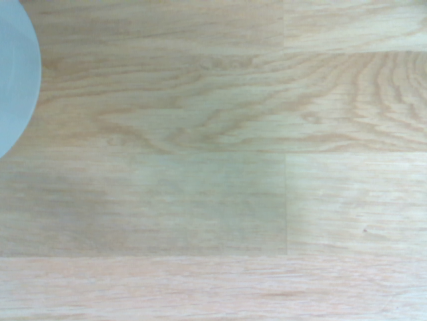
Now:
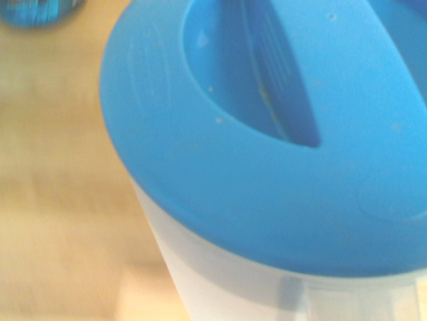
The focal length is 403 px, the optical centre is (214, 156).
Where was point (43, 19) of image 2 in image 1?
out of view
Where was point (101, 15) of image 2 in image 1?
out of view
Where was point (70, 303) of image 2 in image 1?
out of view
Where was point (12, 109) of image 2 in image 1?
out of view
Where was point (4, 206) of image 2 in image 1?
out of view
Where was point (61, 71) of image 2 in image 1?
out of view
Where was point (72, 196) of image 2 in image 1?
out of view
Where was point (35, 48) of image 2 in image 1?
out of view
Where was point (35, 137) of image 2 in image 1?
out of view
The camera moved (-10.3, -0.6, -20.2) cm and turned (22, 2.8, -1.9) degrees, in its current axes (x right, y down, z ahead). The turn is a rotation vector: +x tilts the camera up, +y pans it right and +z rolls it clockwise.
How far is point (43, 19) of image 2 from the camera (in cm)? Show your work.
Match in image 1: out of view, so can't triangulate
Estimated depth ≈ 46.7 cm
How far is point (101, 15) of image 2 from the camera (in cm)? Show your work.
Match in image 1: out of view, so can't triangulate
Estimated depth ≈ 49.8 cm
